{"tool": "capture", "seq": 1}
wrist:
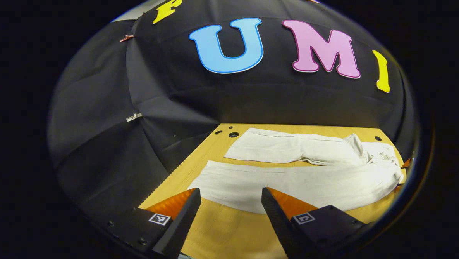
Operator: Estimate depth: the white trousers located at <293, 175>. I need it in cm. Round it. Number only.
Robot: 31
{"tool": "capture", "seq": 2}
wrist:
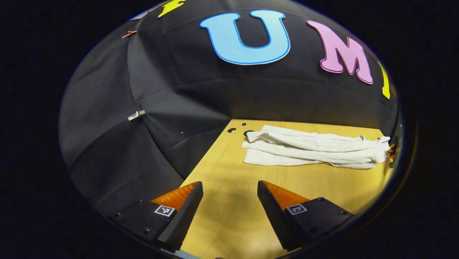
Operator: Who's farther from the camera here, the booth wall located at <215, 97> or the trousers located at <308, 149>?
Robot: booth wall
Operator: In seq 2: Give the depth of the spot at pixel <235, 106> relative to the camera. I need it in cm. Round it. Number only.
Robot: 57
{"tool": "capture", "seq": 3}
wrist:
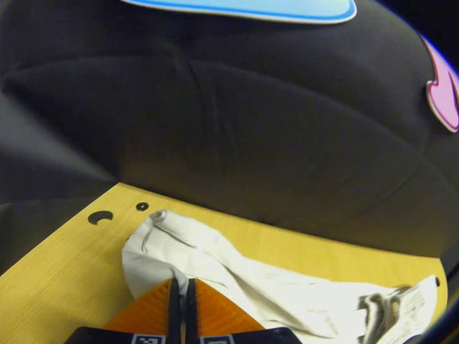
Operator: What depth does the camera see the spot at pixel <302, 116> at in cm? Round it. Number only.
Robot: 21
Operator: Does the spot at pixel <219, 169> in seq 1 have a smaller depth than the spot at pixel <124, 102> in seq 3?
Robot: no
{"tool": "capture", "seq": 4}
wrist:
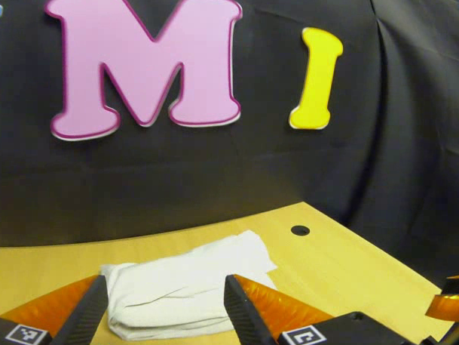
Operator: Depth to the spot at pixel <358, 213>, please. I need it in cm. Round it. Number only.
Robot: 81
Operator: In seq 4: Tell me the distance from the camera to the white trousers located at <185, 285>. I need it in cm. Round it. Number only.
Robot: 40
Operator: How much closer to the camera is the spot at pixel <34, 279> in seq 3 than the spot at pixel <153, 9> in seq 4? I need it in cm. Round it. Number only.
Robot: 17
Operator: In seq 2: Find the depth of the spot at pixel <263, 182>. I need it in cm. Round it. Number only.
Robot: 14
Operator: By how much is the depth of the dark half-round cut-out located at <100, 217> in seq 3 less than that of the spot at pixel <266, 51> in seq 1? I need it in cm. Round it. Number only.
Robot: 9
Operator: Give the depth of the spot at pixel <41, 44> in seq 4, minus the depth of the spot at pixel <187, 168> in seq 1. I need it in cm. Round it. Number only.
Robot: -20
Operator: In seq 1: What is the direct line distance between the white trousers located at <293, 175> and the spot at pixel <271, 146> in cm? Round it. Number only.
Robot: 18
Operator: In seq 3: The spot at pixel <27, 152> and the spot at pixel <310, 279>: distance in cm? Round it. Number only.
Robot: 57
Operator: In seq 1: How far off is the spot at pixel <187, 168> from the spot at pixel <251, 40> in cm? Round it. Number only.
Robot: 61
